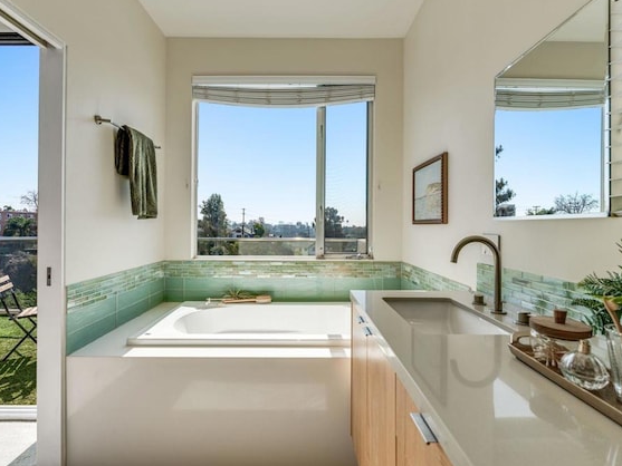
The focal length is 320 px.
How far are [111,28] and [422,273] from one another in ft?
8.49

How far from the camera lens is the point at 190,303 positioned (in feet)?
8.76

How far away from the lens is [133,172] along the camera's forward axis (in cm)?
206

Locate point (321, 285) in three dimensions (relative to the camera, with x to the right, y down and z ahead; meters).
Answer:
(0.08, 0.46, 2.80)

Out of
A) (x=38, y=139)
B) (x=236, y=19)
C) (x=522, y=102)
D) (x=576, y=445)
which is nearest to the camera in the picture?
(x=576, y=445)

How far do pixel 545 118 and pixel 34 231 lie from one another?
134 inches

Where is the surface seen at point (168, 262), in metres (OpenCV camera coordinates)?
(-1.23, 0.26, 2.78)

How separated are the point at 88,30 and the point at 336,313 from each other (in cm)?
242

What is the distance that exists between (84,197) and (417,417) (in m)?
1.92

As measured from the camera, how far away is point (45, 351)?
1.61 m

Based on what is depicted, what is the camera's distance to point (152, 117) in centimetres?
254

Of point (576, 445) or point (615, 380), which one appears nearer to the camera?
point (576, 445)

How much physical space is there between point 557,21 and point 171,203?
2682mm

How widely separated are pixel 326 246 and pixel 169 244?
137cm

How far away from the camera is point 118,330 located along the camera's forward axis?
6.63 ft

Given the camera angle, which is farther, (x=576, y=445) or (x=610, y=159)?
(x=610, y=159)

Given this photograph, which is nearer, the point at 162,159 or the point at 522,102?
the point at 522,102

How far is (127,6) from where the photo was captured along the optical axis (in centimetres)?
218

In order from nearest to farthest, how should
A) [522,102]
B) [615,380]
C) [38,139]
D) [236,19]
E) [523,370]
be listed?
[615,380] < [523,370] < [522,102] < [38,139] < [236,19]

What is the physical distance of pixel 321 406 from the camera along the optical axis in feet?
5.50

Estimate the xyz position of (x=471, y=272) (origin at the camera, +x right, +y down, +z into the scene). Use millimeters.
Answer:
(819, 203, 1666)

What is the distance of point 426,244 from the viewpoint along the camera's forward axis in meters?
2.29

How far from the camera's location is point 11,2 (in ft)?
4.36
